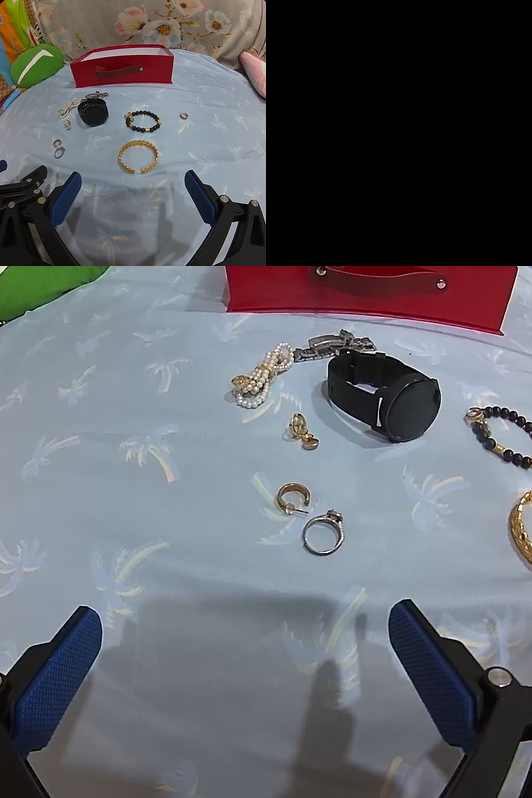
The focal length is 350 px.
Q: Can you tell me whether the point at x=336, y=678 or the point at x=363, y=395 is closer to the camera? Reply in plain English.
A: Measured from the camera, the closer of the point at x=336, y=678 and the point at x=363, y=395 is the point at x=336, y=678.
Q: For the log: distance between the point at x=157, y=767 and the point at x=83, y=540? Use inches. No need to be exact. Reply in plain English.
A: Measured in 3D, the distance from the point at x=157, y=767 to the point at x=83, y=540 is 5 inches.
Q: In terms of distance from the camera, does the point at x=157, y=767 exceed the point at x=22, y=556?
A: nope
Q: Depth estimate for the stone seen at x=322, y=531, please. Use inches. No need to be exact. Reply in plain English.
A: The depth of the stone seen at x=322, y=531 is 7 inches.
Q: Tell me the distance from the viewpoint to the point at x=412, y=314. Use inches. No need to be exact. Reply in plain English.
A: The estimated depth of the point at x=412, y=314 from the camera is 12 inches.
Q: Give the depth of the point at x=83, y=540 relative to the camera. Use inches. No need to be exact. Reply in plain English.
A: The camera's distance to the point at x=83, y=540 comes out to 7 inches.
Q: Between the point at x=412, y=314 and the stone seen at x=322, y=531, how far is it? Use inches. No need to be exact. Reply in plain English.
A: A straight line from the stone seen at x=322, y=531 to the point at x=412, y=314 would be 12 inches long.
